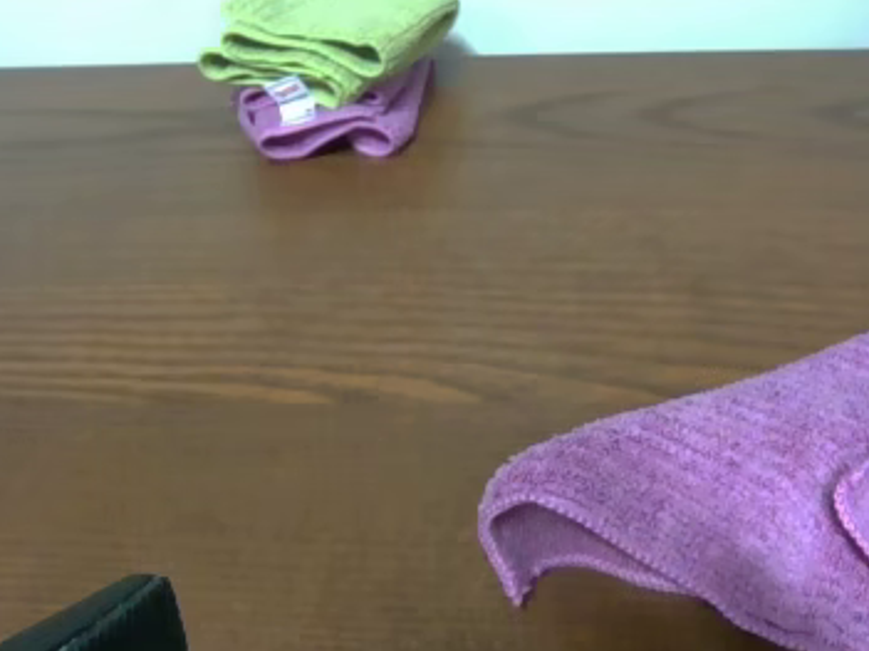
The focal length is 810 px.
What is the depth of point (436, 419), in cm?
31.8
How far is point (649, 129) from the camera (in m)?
0.495
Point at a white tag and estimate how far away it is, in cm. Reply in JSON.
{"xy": [285, 90], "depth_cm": 45.8}
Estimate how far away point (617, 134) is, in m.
0.491
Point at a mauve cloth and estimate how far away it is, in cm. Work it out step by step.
Location: (375, 122)
Edge pixels: (249, 133), (422, 104)
Span in the image = √((422 - 249)² + (133 - 104)²) = 175 px
Real span ≈ 10.3 cm
Distance from the camera = focal length × real span / span in the image = 810 × 10.3 / 175 = 47.7 cm
